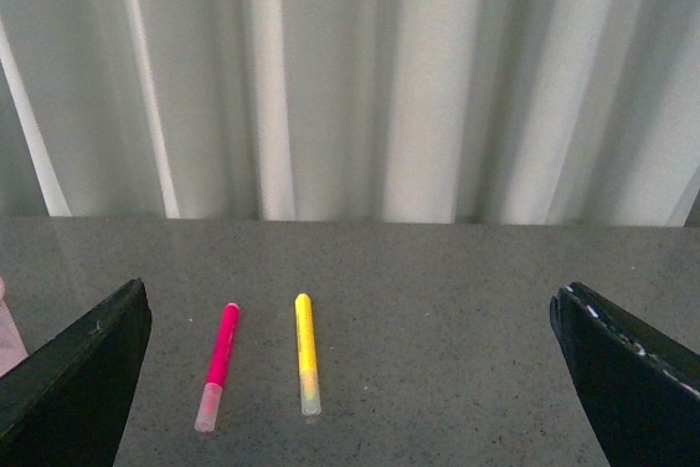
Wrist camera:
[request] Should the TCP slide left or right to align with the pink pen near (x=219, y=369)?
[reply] Left, I think.
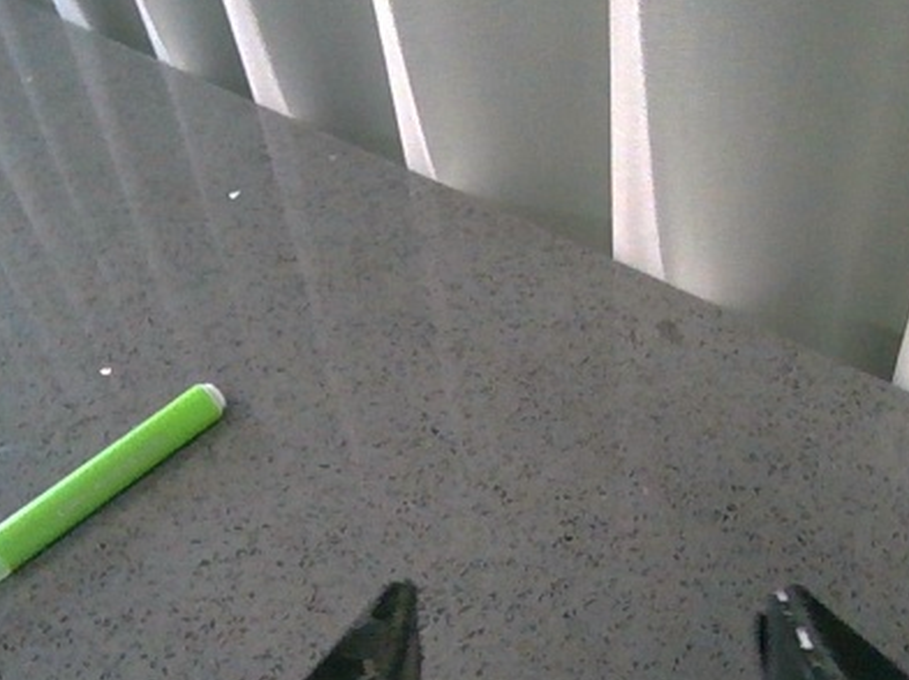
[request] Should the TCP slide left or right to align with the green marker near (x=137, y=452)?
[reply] Left, I think.
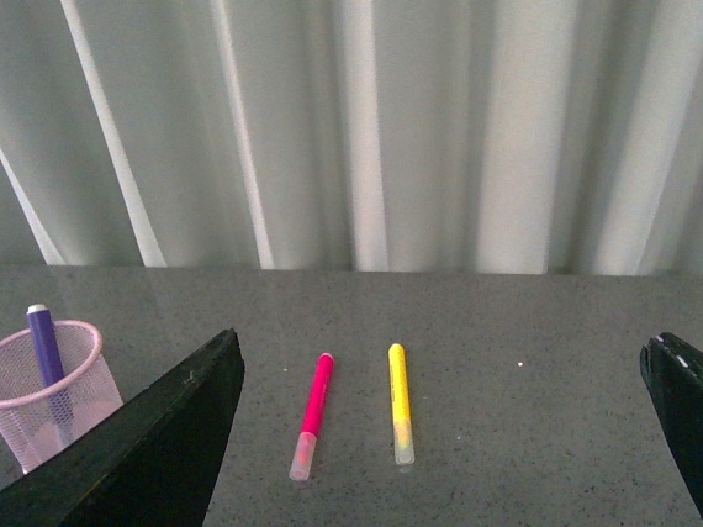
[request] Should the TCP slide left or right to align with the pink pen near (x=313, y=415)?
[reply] Left, I think.
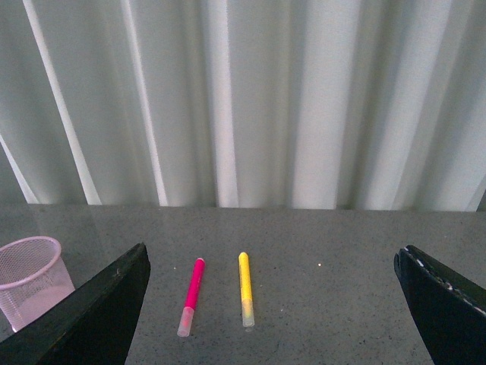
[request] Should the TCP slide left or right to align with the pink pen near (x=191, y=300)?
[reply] Left, I think.
